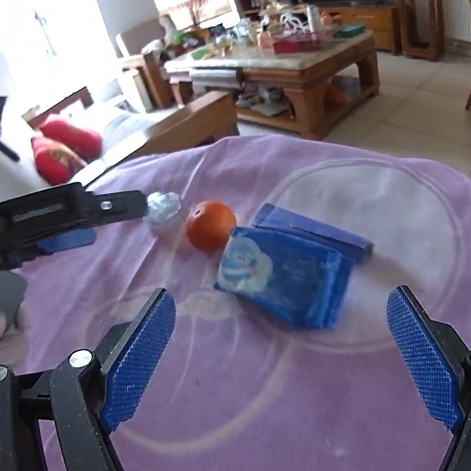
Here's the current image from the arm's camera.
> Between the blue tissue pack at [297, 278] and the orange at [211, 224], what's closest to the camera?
the blue tissue pack
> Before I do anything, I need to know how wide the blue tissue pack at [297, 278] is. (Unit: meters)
Around 0.048 meters across.
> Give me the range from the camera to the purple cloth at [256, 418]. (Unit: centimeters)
Depth: 14.1 centimeters.
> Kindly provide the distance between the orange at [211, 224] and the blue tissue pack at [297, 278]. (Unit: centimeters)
About 8.1 centimeters, straight-line.
